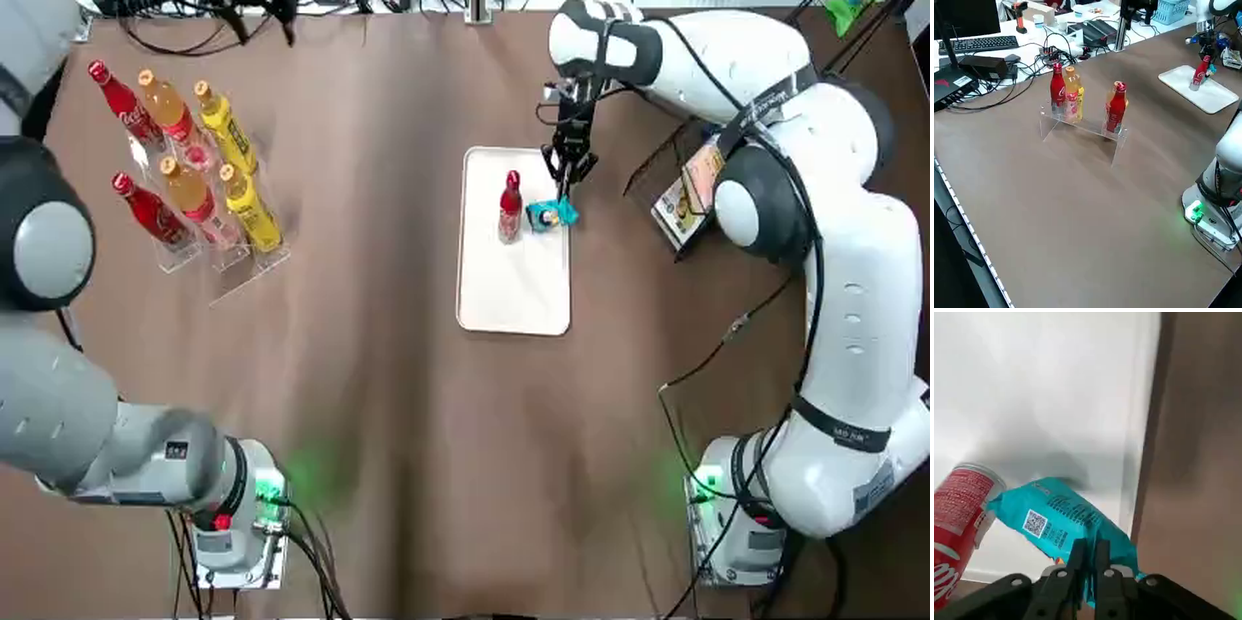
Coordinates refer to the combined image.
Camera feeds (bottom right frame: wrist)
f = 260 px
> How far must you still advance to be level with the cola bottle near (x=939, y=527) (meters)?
roughly 0.02 m
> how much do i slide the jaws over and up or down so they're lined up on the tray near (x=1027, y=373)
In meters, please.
left 0.04 m, up 0.11 m
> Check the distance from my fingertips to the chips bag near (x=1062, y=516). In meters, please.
roughly 0.03 m
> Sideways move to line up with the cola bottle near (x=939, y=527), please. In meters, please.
left 0.11 m
